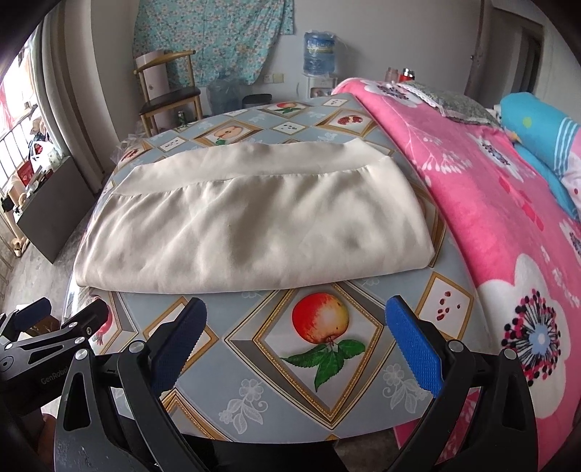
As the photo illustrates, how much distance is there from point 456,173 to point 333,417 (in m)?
0.44

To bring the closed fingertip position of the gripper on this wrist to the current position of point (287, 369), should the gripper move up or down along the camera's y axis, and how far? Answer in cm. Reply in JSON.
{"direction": "down", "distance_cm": 8.5}

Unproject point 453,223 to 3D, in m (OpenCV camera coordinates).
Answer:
(0.257, -0.023, 0.300)

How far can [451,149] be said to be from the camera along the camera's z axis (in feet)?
1.31

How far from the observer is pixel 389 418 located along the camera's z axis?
0.14m

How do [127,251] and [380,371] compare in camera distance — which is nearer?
[380,371]

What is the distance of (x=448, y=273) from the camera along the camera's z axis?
0.755 feet

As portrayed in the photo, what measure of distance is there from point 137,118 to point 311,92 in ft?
4.84

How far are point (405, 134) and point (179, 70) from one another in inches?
75.54

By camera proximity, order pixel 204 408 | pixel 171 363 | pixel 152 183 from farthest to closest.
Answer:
pixel 152 183, pixel 204 408, pixel 171 363

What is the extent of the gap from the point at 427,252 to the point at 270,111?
0.55 m

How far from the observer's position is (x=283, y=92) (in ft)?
5.64

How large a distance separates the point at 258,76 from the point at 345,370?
6.676ft

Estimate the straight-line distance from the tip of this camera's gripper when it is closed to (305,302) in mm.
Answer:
101

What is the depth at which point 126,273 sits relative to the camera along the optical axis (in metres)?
0.21

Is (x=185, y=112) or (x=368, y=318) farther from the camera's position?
(x=185, y=112)

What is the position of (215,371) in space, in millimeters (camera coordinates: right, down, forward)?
(-77, 128, 176)

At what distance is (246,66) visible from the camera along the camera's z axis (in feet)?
4.80

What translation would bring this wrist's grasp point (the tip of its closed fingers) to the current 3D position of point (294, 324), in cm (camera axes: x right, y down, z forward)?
(-0.3, 4.9, 8.1)

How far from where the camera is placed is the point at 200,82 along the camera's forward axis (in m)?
1.47

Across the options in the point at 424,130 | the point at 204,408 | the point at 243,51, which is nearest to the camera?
the point at 204,408

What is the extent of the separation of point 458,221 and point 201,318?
37.1cm

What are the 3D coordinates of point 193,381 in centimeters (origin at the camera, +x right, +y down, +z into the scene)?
(-9.9, 13.9, 16.8)

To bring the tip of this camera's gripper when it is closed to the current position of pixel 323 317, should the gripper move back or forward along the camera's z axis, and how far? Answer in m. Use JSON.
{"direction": "forward", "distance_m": 0.085}

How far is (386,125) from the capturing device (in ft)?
1.59

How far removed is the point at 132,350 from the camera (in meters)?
0.06

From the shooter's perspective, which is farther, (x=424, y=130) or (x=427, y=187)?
(x=424, y=130)
